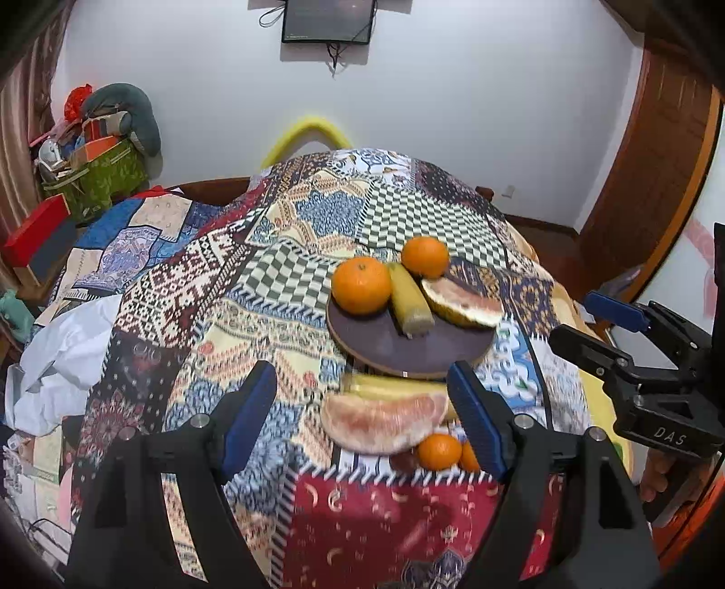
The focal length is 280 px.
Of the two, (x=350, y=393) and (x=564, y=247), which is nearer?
(x=350, y=393)

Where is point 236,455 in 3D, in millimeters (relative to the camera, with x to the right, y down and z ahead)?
(-37, 47, 65)

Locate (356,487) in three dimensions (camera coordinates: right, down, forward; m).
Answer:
(-0.005, 0.153, 0.179)

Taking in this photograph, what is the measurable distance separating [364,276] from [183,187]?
0.845 metres

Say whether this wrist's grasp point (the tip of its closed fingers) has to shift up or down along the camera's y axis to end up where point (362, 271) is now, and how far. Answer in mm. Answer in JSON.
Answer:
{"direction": "up", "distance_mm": 56}

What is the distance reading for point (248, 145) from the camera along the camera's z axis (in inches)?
47.94

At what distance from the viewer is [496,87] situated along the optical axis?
3.495 ft

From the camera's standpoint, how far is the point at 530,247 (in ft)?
1.980

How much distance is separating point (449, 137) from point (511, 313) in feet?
4.371

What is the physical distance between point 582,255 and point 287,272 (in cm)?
226.6

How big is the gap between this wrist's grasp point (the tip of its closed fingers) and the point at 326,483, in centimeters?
12.7

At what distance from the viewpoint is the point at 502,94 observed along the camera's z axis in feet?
3.583

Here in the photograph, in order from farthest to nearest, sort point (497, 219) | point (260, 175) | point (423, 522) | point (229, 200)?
point (229, 200), point (260, 175), point (497, 219), point (423, 522)

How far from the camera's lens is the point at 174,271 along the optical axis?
1.005ft

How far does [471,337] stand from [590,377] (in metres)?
0.216

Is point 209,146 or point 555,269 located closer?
point 209,146

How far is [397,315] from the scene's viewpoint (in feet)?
0.974

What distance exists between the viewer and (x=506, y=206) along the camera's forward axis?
168.0 centimetres

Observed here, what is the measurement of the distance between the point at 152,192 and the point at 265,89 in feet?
2.419

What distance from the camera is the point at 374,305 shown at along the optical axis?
0.296m

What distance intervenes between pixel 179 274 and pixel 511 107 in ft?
5.576

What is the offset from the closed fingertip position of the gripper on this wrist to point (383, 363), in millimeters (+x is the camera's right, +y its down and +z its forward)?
(18, 31, 121)

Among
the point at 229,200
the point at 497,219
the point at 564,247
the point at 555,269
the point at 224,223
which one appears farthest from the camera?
the point at 564,247

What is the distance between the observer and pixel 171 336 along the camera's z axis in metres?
0.259

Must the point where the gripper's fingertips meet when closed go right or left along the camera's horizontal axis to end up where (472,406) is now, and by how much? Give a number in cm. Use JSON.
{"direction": "right", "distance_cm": 3.7}

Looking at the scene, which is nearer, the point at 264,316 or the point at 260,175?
the point at 264,316

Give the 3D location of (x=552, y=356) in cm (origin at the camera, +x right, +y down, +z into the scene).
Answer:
(24.5, 8.4, 29.5)
